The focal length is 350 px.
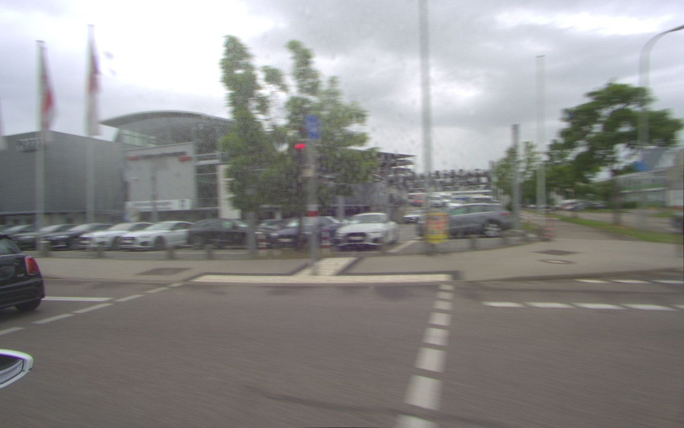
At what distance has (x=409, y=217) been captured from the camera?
44.1m

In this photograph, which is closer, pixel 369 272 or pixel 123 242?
pixel 369 272

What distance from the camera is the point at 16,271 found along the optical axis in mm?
5265

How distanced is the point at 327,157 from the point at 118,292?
6.22m

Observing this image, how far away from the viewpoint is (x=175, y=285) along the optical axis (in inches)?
313

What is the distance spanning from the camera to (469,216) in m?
16.8

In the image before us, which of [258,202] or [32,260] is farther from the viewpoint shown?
[258,202]

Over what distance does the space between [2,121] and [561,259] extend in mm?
23286

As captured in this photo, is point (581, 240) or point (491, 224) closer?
point (581, 240)

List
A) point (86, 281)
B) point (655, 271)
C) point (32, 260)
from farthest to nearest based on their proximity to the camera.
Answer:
point (86, 281), point (655, 271), point (32, 260)

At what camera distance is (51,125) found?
1508 cm

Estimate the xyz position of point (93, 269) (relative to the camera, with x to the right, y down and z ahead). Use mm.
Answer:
(-7473, 1424, 10504)

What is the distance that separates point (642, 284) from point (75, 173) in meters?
54.8

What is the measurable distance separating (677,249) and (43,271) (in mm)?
17474

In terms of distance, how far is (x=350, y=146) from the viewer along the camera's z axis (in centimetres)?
1191

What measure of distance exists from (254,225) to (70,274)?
5784mm

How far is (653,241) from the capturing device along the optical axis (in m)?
13.5

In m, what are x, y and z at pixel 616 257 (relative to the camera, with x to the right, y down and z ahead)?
(7.88, 1.03, 10.06)

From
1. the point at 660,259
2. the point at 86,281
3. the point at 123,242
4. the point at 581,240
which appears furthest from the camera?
the point at 123,242

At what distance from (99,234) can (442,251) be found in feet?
52.6

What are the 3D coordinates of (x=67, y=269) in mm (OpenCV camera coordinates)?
(-8359, 1426, 10639)

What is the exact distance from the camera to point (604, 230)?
19245 mm

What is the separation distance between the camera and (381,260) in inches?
395
